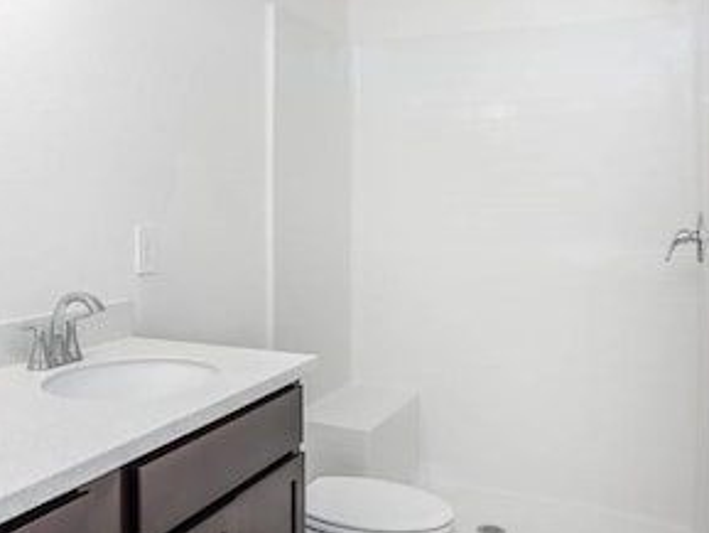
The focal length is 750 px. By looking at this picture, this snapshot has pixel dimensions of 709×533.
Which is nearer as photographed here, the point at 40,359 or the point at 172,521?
the point at 172,521

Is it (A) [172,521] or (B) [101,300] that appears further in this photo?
(B) [101,300]

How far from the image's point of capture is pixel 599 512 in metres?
3.19

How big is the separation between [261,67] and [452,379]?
1.61 m

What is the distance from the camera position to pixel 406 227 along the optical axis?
11.2 feet

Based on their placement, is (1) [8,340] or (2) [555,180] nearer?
(1) [8,340]

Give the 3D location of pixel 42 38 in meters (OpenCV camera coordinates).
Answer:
(-0.74, -0.54, 1.68)

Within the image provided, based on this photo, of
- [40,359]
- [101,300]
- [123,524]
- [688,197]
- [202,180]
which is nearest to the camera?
[123,524]

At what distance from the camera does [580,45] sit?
307 cm

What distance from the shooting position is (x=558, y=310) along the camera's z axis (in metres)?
3.22

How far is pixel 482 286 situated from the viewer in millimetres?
3326

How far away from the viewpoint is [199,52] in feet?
7.47

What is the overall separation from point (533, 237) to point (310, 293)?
38.1 inches

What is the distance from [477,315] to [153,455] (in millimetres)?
2262

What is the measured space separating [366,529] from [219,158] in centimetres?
119

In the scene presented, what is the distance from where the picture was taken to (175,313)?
2.18 meters

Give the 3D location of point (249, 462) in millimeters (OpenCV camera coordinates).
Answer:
(-218, 390, 1542)

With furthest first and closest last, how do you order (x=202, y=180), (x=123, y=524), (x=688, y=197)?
(x=688, y=197), (x=202, y=180), (x=123, y=524)

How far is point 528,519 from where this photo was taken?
3.15 m

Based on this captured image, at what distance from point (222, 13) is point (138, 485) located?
5.46 ft

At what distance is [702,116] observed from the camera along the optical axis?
2.59m

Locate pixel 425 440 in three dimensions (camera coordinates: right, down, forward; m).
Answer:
(0.30, 0.76, 3.46)

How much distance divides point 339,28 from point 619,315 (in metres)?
1.68
